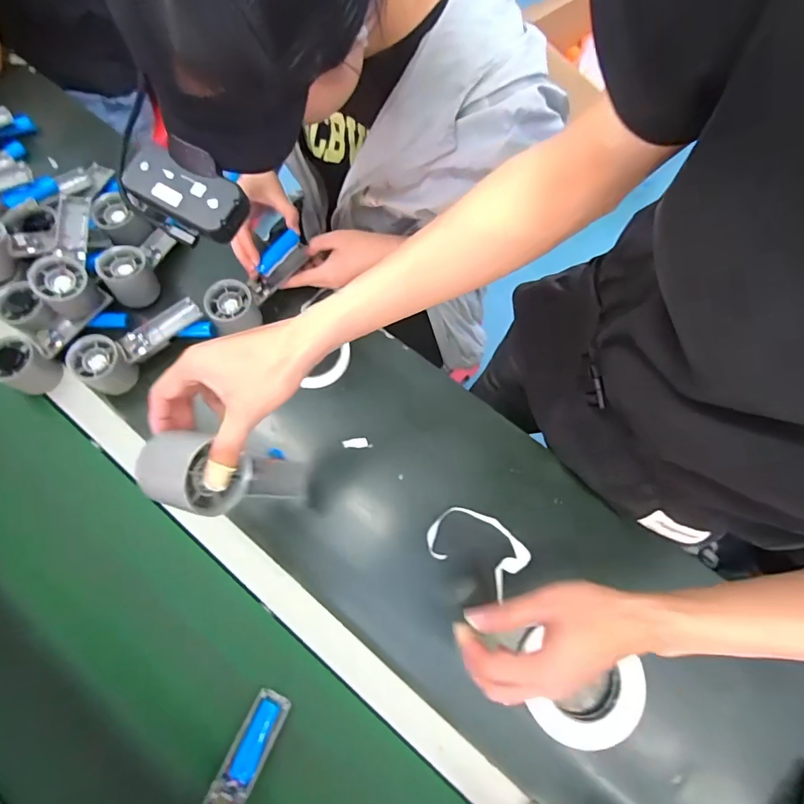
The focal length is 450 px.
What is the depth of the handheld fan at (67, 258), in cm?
56.3
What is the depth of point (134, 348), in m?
0.539
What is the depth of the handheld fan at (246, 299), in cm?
58.2
